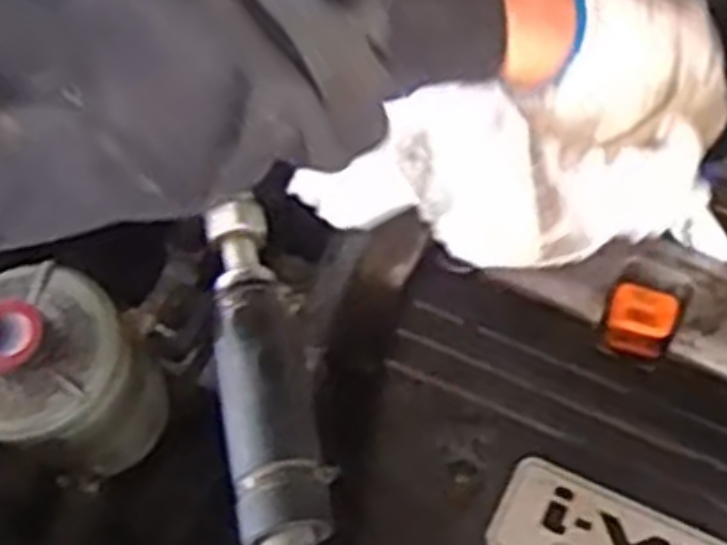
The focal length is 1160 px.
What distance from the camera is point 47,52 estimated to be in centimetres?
37.3

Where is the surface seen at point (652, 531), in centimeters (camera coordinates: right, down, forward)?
(14.4, 12.9, 56.6)

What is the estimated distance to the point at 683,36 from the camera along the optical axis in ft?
1.64

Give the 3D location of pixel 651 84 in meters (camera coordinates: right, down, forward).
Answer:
(0.122, -0.080, 0.487)

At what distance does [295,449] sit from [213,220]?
0.427ft

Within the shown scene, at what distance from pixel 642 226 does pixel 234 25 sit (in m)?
0.26

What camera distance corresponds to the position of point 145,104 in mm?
411

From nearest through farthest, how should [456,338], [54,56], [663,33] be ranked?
[54,56]
[663,33]
[456,338]

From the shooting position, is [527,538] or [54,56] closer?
[54,56]

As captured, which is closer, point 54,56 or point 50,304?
point 54,56

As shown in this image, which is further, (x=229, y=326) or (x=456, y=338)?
(x=456, y=338)

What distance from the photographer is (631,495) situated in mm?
578

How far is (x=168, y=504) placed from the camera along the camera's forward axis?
63.7 cm

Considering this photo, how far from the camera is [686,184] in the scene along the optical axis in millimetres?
562

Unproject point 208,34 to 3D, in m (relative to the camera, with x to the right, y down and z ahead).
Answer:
(-0.052, -0.081, 0.406)

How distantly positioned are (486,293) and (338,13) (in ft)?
0.87

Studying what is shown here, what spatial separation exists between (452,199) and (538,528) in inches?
6.68

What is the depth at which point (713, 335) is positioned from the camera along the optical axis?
24.08 inches

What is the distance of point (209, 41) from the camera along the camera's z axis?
40.7 centimetres

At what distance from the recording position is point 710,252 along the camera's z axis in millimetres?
637

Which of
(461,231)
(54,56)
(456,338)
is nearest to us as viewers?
(54,56)

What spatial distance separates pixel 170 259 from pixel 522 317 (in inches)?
9.15

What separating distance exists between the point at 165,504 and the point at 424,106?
257 millimetres
